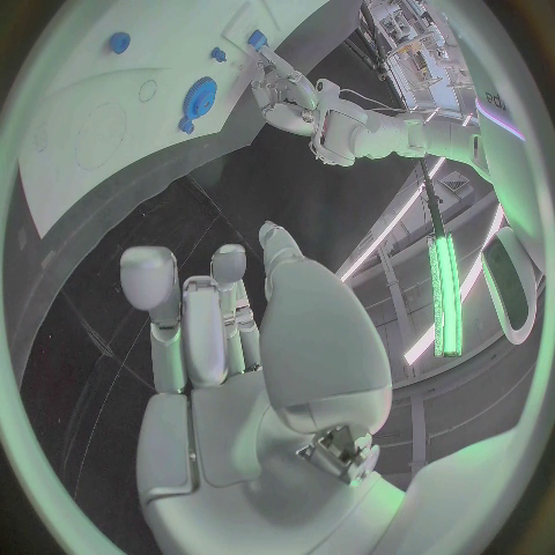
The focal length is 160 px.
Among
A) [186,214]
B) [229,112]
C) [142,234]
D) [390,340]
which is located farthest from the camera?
[390,340]

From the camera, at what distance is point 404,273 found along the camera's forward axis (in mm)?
2069

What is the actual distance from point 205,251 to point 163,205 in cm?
29.9

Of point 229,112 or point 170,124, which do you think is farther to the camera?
point 229,112

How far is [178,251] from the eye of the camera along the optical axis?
2.250 ft

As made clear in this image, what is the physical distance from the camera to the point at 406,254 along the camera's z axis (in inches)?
82.64

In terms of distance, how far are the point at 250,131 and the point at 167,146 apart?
454mm

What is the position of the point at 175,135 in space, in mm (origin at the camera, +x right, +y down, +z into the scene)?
(-163, -190, 191)

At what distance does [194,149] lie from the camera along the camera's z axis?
286 mm

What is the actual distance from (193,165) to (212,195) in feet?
1.783

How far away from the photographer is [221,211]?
2.938 ft

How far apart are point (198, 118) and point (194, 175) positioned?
2.139 feet

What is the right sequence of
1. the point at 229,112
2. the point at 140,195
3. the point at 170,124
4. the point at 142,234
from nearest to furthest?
the point at 170,124 → the point at 140,195 → the point at 229,112 → the point at 142,234

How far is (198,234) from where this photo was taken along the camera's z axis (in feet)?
2.584

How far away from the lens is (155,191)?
0.251 m

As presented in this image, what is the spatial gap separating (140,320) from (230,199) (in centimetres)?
71.2

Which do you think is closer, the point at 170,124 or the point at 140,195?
the point at 170,124

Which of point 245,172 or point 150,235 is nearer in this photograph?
point 150,235

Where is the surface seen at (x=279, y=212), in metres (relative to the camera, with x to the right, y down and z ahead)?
(0.041, -0.309, 0.898)

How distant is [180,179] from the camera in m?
0.661

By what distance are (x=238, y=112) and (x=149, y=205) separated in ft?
1.624

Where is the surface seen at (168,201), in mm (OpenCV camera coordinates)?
(-491, -285, 610)

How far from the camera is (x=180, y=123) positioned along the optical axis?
0.176 meters
